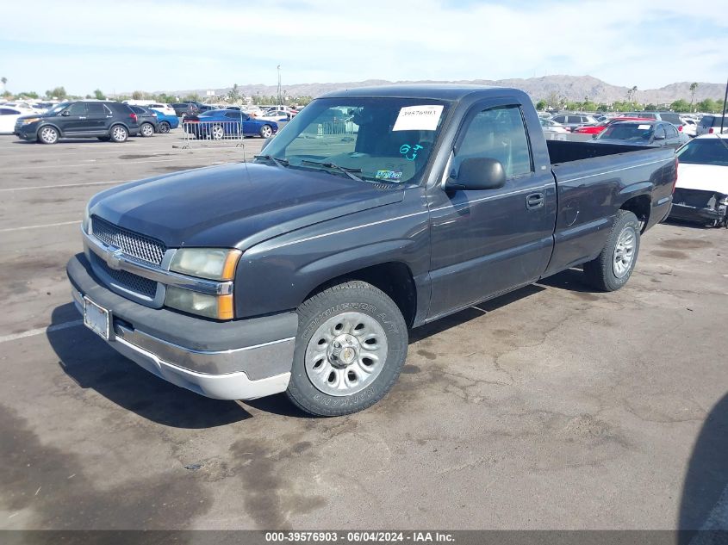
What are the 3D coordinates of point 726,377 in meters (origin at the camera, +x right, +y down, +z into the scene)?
(2.56, 0.74, 4.34)

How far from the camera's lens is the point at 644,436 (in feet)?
11.7

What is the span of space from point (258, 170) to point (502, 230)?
1789 millimetres

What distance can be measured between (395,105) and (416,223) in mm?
1091

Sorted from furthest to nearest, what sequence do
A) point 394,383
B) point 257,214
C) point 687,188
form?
point 687,188
point 394,383
point 257,214

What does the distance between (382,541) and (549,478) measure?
38.8 inches

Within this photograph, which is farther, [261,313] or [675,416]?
[675,416]

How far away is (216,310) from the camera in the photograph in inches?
122

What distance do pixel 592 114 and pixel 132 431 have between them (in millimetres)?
37592

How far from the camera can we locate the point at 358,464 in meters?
3.27

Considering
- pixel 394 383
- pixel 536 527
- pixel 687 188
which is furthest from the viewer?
pixel 687 188

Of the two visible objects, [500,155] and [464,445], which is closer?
[464,445]

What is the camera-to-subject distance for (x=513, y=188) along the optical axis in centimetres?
447

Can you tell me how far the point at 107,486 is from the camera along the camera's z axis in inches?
121

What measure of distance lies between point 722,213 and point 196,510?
29.9 feet

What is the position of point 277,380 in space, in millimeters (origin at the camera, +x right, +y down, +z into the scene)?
(-457, 575, 3254)

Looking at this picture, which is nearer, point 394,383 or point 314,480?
point 314,480

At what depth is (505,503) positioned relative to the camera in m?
2.96

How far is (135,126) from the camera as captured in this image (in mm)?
25781

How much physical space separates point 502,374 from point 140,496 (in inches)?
98.8

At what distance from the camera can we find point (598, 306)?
19.0ft

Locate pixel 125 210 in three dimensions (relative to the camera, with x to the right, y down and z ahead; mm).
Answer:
(-1448, -376, 3725)

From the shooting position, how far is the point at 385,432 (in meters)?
3.58
